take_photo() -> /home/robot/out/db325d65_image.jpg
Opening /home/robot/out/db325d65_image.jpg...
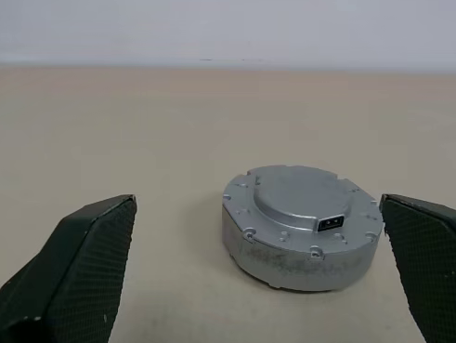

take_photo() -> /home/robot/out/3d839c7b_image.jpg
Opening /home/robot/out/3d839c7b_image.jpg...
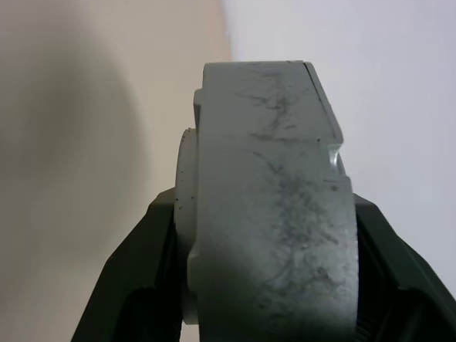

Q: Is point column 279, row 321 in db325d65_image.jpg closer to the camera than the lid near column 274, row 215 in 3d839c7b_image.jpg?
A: No.
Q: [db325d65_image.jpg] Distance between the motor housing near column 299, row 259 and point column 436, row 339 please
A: 9.4 centimeters.
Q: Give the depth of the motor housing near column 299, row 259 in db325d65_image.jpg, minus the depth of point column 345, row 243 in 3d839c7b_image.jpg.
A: 11.0 centimeters.
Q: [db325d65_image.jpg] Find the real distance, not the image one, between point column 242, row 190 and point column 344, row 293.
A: 7.6 centimeters.
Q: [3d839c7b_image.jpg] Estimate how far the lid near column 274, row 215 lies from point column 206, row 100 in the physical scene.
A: 3.5 centimeters.
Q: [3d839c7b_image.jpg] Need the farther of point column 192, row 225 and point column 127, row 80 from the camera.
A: Point column 127, row 80.
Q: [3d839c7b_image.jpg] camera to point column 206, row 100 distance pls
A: 7.6 centimeters.
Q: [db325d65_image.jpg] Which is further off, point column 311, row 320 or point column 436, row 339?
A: Point column 311, row 320.
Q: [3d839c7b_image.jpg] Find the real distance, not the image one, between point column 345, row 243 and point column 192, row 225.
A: 3.2 centimeters.
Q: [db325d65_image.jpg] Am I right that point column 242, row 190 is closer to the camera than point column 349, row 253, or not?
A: No.
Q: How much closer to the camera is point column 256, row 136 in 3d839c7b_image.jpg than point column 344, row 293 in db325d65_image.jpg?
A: 11.5 centimeters.
